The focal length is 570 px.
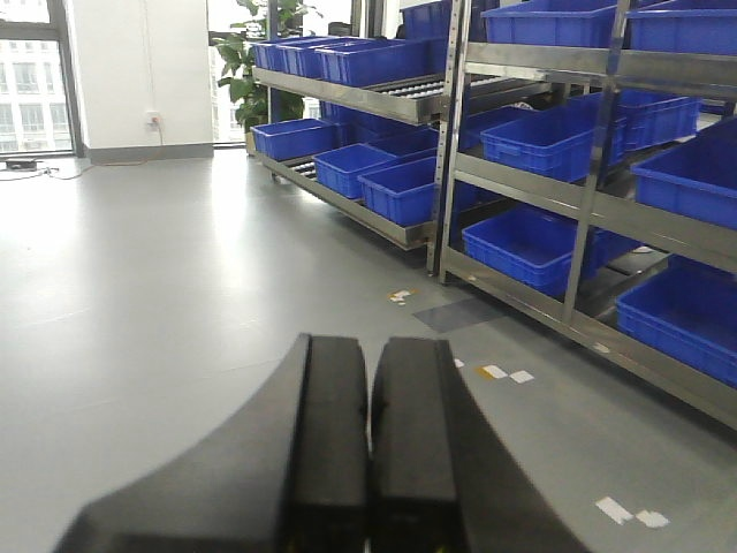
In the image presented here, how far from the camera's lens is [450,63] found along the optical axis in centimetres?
208.4

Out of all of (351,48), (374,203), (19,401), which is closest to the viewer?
(19,401)

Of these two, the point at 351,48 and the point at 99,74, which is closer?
the point at 351,48

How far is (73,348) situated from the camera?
1.778m

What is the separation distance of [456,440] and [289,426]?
0.024 meters

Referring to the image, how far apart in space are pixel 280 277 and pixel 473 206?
34.32 inches

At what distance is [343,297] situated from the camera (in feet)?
7.147

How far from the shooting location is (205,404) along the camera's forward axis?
153.9 centimetres

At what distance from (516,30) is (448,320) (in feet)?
3.257

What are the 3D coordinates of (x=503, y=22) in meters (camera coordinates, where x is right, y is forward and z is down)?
(0.476, 1.851, -0.742)

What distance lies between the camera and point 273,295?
2.177 meters

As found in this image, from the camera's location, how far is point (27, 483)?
4.142 feet

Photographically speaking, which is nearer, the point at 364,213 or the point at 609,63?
the point at 609,63

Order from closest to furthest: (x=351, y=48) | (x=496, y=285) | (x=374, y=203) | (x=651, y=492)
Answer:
(x=651, y=492)
(x=496, y=285)
(x=374, y=203)
(x=351, y=48)

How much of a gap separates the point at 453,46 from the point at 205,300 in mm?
1296

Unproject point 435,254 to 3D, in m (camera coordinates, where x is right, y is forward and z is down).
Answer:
(0.328, 2.346, 0.010)

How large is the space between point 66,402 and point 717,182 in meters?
1.925

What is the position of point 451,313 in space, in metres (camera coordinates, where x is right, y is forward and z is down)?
(0.351, 2.090, 0.229)

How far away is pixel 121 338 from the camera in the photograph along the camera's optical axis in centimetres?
184.9

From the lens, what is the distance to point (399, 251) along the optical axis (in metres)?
2.650

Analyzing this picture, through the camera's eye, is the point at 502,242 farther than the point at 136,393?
Yes

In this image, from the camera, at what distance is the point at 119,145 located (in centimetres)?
404.7

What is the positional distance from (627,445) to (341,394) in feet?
5.249
